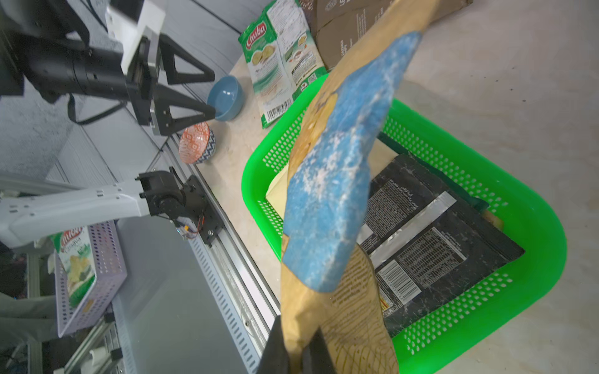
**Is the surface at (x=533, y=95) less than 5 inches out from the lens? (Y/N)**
N

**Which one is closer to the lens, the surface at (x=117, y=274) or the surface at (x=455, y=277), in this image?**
the surface at (x=455, y=277)

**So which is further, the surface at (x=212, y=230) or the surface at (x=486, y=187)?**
the surface at (x=212, y=230)

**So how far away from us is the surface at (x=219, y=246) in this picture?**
20.2 inches

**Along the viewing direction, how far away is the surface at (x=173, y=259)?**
22.8 inches

